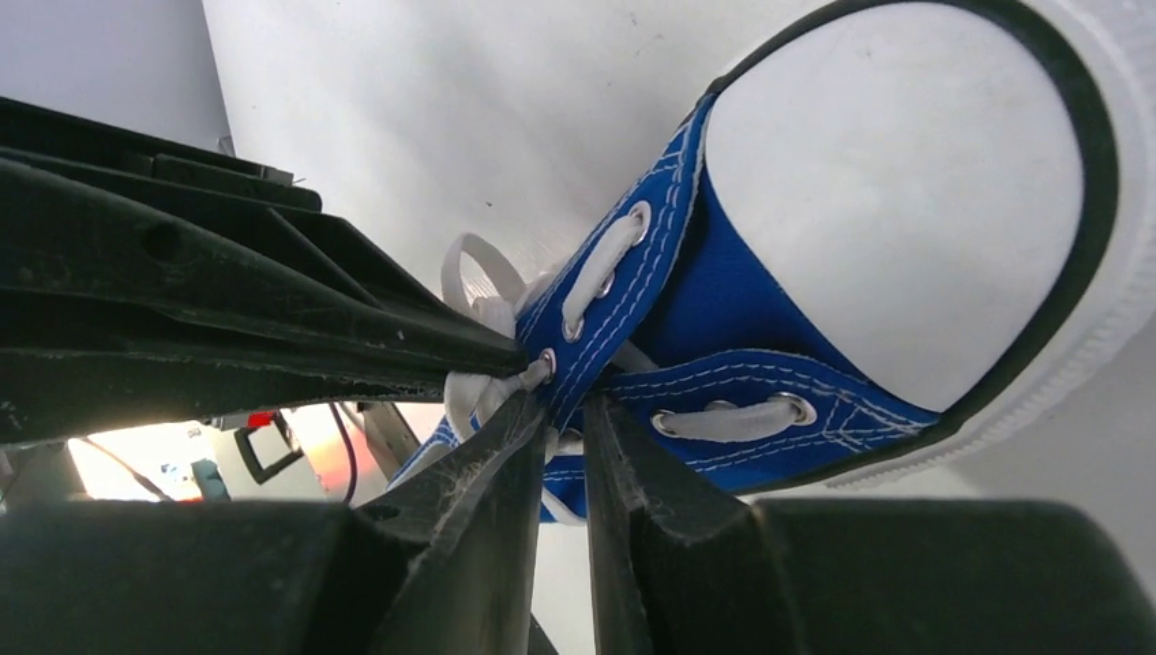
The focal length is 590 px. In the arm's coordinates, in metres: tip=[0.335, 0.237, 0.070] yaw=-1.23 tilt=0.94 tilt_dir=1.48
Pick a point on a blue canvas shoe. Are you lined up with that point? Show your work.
Blue canvas shoe: at (860, 276)
Where the gripper would land if lowered straight down: (563, 397)
Error right in the image ~ 0.056 m
Error up in the image ~ 0.049 m
Image right, in the arm's axes = (cos(yaw), sin(yaw)) = (cos(-1.23), sin(-1.23)) = (0.334, -0.942)
Image up, in the arm's axes = (-sin(yaw), cos(yaw)) = (0.942, 0.334)
Move = error right * image right + error up * image up = 0.056 * (0.334, -0.942) + 0.049 * (0.942, 0.334) = (0.065, -0.036) m
Target = tip + move = (0.335, 0.237) + (0.065, -0.036) = (0.400, 0.201) m
Distance to move = sqrt(0.065**2 + (-0.036)**2) = 0.074 m
Lined up (within 0.02 m)? 0.074 >= 0.02, so no
